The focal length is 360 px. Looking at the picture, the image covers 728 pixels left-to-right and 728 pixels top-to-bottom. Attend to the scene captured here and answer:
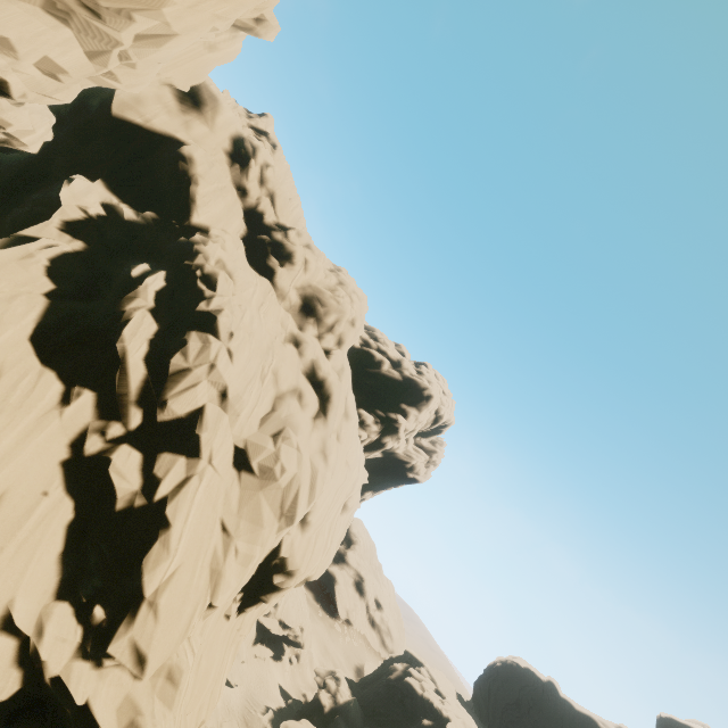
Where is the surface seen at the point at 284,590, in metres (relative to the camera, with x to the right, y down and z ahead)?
(-4.62, 13.26, 21.27)

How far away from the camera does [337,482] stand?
22969 millimetres

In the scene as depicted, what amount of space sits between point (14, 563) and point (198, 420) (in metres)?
7.23

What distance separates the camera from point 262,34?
21969mm

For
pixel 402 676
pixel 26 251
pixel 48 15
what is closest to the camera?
pixel 48 15

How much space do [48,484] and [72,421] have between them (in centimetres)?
235

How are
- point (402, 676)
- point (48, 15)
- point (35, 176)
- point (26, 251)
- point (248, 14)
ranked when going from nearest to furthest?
point (48, 15)
point (26, 251)
point (248, 14)
point (35, 176)
point (402, 676)

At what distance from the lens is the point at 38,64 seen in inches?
572

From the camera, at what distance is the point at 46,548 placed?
11.7 meters

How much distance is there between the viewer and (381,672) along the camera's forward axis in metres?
60.2

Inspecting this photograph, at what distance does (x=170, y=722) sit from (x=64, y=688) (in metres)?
3.29

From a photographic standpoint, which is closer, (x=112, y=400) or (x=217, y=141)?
(x=112, y=400)

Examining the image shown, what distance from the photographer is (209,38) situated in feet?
61.0

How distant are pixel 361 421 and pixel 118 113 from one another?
104ft

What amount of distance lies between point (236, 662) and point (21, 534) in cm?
4415

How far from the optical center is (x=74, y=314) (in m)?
15.5

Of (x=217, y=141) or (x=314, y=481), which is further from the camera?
(x=217, y=141)

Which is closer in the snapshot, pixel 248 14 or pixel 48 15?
pixel 48 15

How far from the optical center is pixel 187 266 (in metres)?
20.4

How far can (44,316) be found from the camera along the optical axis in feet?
47.0

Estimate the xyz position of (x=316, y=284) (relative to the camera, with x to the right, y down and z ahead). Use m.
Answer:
(-4.04, -6.77, 31.16)

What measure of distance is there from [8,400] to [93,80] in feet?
48.8

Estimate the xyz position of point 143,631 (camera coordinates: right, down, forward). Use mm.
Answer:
(-7190, 8751, 11891)
